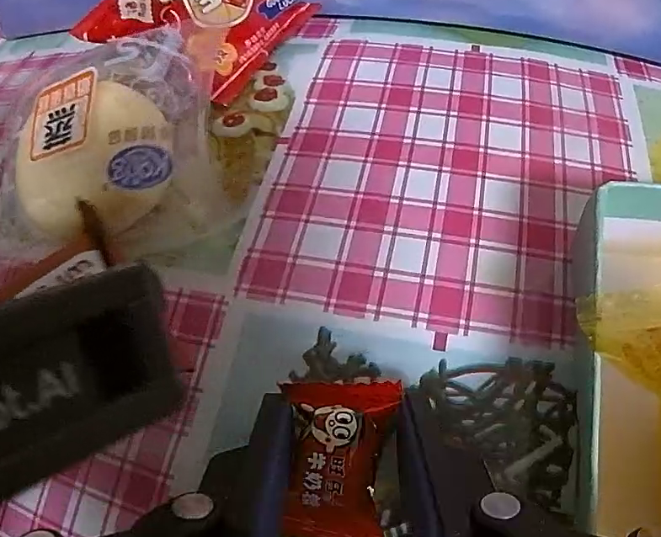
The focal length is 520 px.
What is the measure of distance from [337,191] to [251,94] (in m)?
0.062

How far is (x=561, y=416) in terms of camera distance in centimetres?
12.1

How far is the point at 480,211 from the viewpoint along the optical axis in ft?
0.508

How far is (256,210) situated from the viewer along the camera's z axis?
166mm

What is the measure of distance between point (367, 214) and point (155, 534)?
0.115 m

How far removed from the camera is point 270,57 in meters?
0.204

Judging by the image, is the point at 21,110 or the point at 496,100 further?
the point at 496,100

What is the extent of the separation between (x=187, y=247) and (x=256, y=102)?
0.067 m

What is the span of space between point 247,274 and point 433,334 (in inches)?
2.27

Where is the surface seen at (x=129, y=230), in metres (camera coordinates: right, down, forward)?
(-0.059, -0.011, 0.144)

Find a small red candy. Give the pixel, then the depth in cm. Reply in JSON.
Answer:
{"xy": [334, 466], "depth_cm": 10.6}

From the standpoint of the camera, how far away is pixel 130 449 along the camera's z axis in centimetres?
13.2

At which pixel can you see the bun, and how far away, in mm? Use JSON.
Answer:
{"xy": [103, 167], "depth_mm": 137}

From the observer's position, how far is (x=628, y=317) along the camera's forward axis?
0.303 ft

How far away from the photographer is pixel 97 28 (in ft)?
0.579

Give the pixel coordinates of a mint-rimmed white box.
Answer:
(608,252)

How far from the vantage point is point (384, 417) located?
109mm

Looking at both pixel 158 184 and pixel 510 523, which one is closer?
pixel 510 523

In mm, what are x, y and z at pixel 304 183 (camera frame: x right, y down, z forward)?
(-9, -28, 169)

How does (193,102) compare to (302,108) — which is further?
(302,108)
